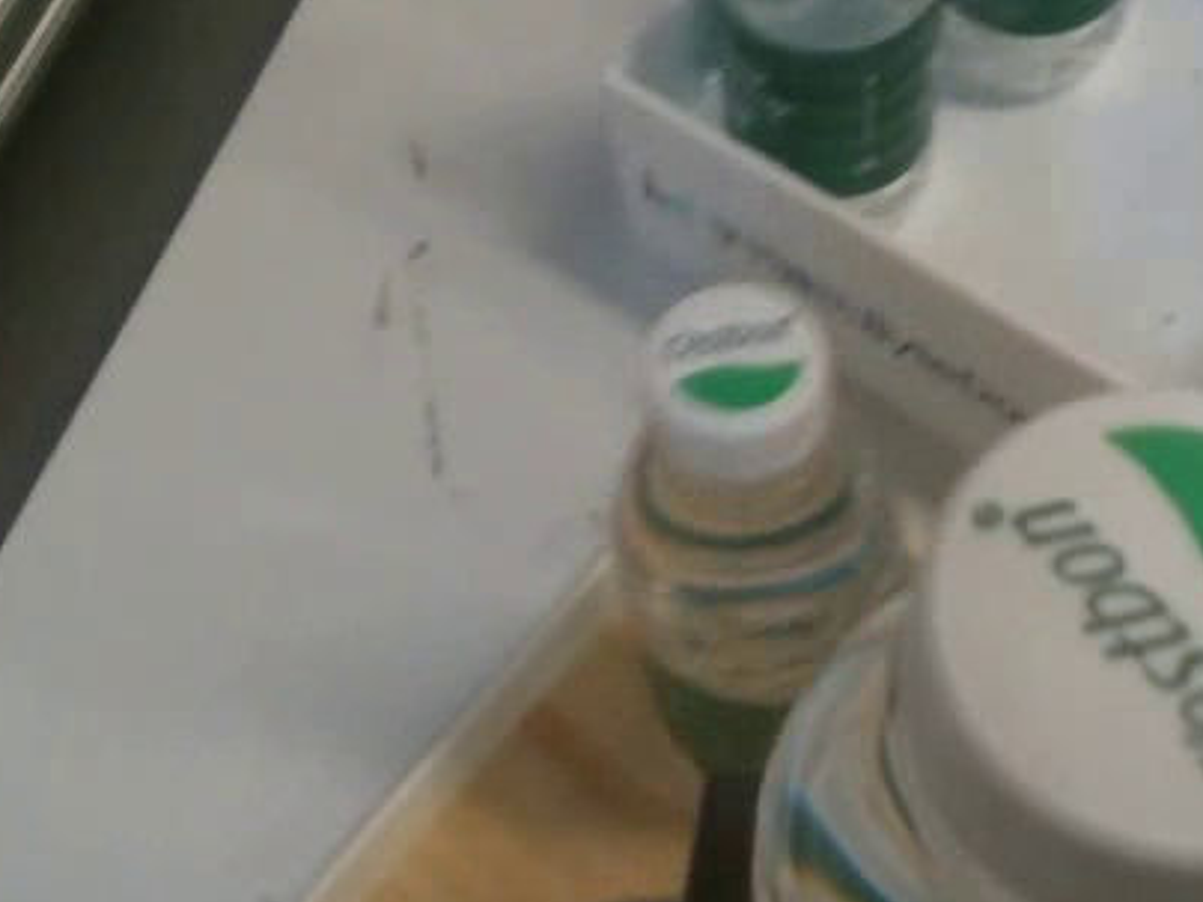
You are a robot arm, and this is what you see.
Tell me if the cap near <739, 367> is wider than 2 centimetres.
Yes
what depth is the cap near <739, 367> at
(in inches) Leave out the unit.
12.2
